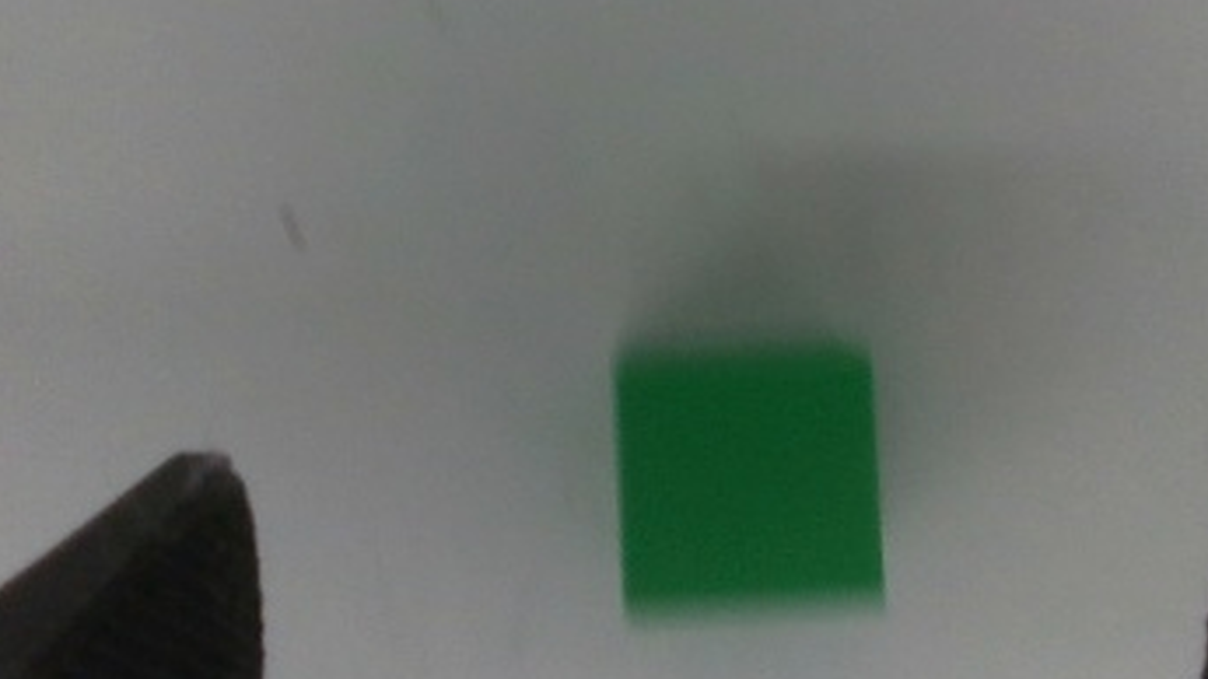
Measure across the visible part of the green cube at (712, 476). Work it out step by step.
True size ~ 4.9 cm
Edge pixels: (617, 480), (879, 470)
Size in the image = sqrt((879 - 617)**2 + (480 - 470)**2) = 262 px
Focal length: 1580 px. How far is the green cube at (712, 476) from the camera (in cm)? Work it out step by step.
Distance from the camera = focal length * true size / size in the image = 1580 * 4.9 / 262 = 29.5 cm
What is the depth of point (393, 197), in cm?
34.7
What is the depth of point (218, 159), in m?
0.347
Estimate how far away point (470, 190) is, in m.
0.347
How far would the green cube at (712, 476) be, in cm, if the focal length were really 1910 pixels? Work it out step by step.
Distance from the camera = focal length * true size / size in the image = 1910 * 4.9 / 262 = 35.7 cm
